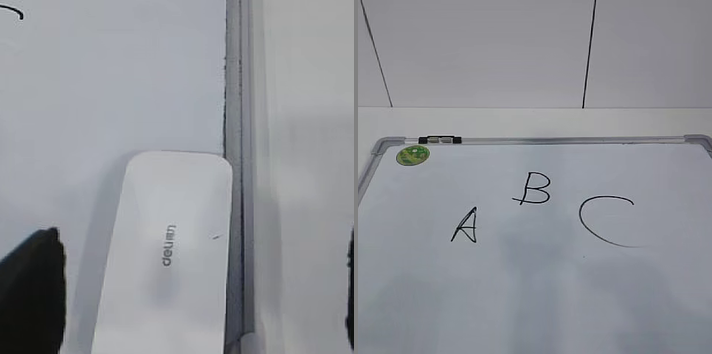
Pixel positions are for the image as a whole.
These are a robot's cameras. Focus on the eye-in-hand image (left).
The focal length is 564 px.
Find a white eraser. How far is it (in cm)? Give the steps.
Location: (167, 271)
Edges: (104, 269), (227, 276)
Span in the image = √((227 - 104)² + (276 - 269)²) = 123 px
True span ≈ 6.1 cm
Distance = focal length × true span / span in the image = 564 × 6.1 / 123 = 28.0 cm
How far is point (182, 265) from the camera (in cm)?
27.9
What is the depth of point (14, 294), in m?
0.09
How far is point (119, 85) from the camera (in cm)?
39.1
